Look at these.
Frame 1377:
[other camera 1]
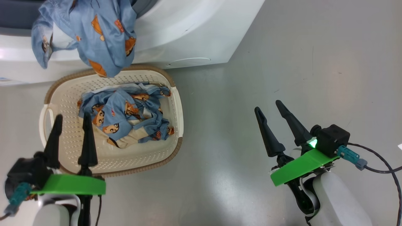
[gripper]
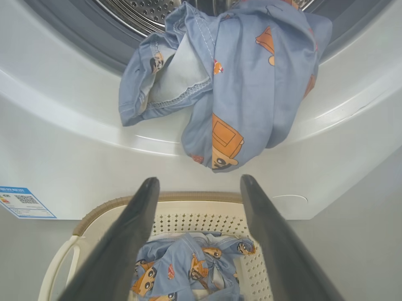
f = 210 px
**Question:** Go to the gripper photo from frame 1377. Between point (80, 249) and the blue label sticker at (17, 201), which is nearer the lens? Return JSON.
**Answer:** {"answer": "point (80, 249)"}

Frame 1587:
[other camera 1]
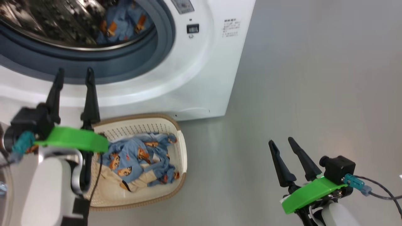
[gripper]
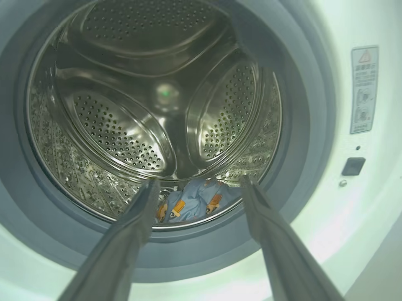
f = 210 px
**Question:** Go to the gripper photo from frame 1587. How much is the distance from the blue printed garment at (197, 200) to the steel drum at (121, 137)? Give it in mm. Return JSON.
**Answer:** {"answer_mm": 278}

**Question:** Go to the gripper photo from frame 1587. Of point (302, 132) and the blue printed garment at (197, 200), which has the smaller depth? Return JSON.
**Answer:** {"answer": "point (302, 132)"}

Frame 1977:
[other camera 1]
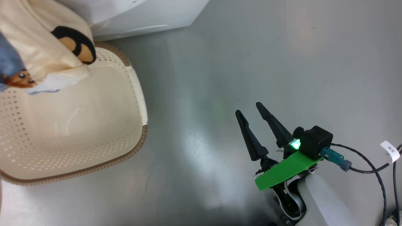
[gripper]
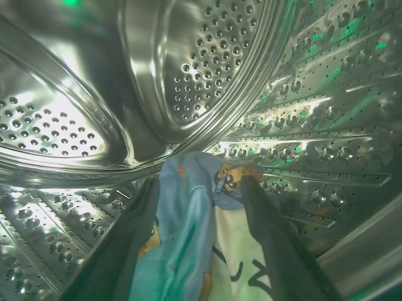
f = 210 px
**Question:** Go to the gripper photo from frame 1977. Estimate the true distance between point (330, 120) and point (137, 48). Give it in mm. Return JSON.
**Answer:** {"answer_mm": 237}

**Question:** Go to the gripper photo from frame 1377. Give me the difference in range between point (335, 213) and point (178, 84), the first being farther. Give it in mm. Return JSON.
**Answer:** {"answer_mm": 303}

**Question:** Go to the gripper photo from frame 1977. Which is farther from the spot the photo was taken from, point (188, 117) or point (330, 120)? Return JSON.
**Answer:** {"answer": "point (188, 117)"}

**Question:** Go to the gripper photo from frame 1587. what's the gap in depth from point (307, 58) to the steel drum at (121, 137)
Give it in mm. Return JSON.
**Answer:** {"answer_mm": 392}

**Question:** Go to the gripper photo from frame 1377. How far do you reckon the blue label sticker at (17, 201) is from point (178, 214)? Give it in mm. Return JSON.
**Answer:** {"answer_mm": 256}

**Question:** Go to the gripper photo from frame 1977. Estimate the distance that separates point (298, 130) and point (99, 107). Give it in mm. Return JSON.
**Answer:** {"answer_mm": 256}

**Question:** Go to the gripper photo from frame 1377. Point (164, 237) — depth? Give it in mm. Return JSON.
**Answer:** {"answer_mm": 369}

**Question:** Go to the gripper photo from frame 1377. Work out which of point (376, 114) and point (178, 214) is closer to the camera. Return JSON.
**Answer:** {"answer": "point (376, 114)"}

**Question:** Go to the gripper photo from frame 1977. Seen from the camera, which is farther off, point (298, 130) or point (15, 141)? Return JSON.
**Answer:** {"answer": "point (15, 141)"}

